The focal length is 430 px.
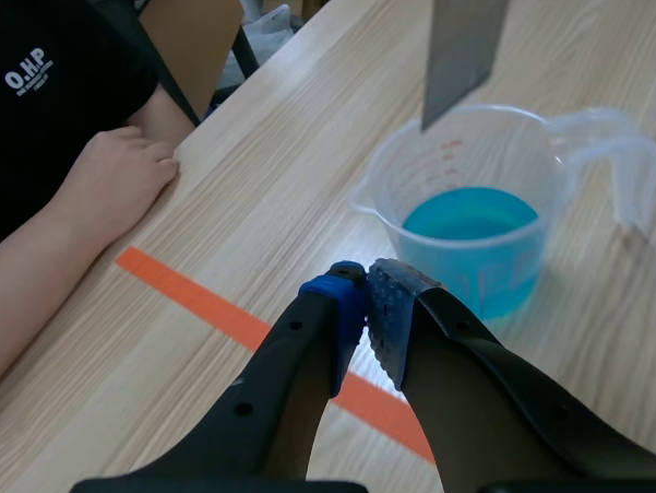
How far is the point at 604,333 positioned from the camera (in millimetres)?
215

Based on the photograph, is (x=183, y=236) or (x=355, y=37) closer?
(x=183, y=236)

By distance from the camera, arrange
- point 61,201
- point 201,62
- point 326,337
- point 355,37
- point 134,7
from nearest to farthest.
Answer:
point 326,337
point 61,201
point 355,37
point 134,7
point 201,62

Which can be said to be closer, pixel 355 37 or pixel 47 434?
pixel 47 434

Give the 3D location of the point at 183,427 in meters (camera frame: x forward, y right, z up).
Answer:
(0.252, -0.086, -0.108)

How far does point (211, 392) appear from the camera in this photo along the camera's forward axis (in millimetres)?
262

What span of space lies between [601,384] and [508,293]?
0.061 meters

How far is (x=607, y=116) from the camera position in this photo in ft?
0.627

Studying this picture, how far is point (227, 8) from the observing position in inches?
55.01

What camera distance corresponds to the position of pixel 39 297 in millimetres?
328

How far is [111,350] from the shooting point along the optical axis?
30.6 cm

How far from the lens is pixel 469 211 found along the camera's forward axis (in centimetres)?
25.7

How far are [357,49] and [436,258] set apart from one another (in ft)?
1.138

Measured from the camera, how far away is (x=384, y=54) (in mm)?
443

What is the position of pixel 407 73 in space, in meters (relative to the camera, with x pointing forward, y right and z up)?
(0.410, 0.075, 0.163)

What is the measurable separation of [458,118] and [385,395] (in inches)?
5.98

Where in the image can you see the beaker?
[477,198]

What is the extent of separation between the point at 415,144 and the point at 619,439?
0.628ft
